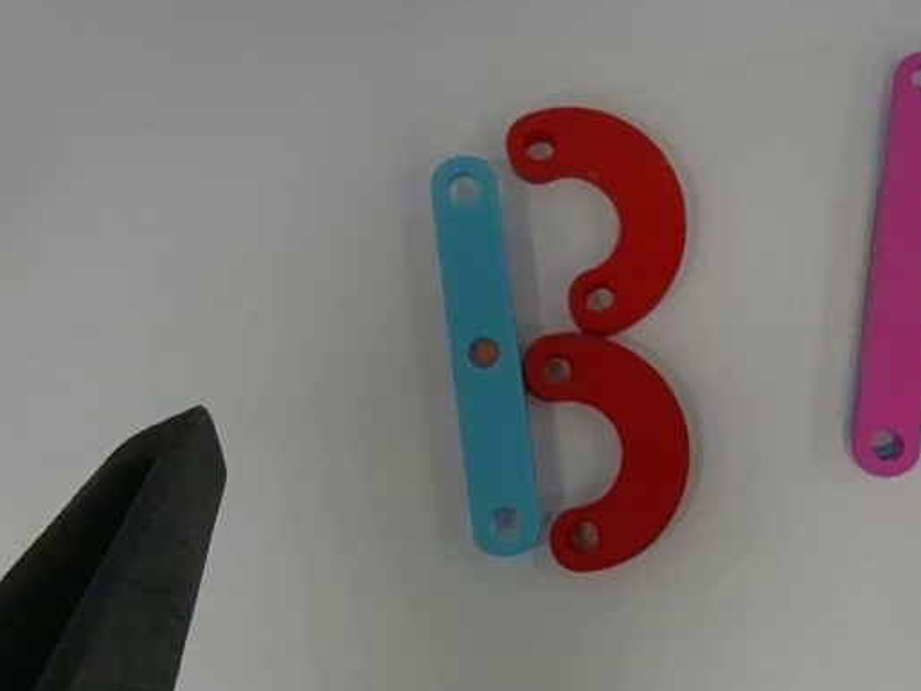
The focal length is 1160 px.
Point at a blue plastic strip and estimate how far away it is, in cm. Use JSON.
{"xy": [470, 224], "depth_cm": 34.4}
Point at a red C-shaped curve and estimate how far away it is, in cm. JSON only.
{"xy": [581, 143], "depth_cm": 35.1}
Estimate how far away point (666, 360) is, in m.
0.351
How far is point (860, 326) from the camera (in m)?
0.351
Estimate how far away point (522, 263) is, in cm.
35.4
